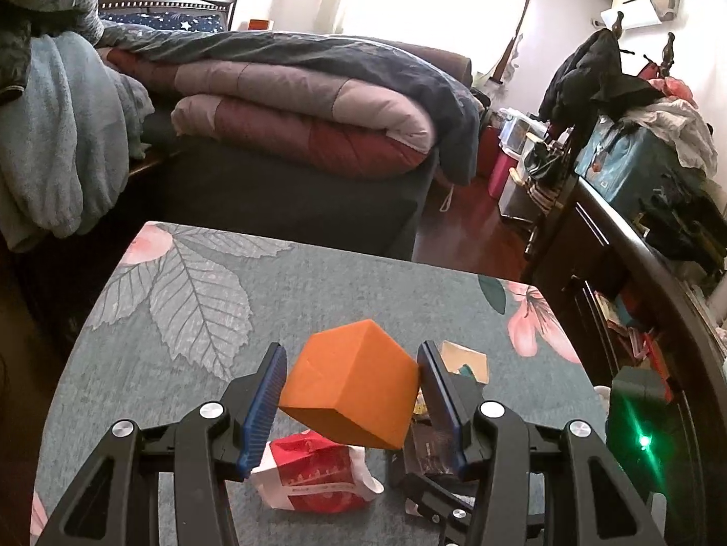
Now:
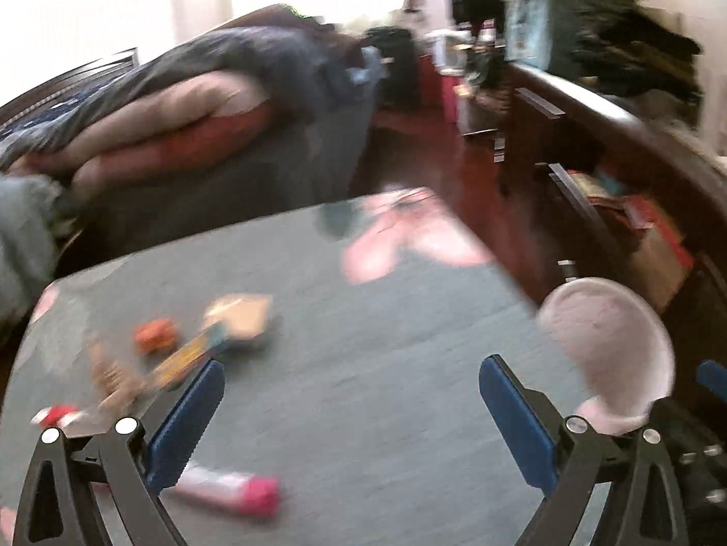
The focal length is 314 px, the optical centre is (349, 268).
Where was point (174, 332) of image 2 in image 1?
hidden
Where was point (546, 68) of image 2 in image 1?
[609, 199]
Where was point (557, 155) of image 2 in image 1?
[589, 273]
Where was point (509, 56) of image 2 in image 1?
[577, 169]
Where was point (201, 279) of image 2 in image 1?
[399, 311]
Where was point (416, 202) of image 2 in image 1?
[539, 299]
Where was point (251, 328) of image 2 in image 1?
[481, 378]
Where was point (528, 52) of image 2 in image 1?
[598, 176]
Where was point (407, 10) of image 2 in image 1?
[492, 78]
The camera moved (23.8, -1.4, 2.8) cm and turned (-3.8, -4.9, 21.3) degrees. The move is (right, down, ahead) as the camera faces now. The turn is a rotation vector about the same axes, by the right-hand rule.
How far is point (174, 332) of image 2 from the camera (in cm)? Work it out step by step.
Match in image 1: hidden, so can't triangulate
Estimated depth ≈ 23.1 cm
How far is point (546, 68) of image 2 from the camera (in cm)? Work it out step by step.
Match in image 1: (609, 199)
Lens distortion: too large to triangulate
Estimated depth ≈ 66.9 cm
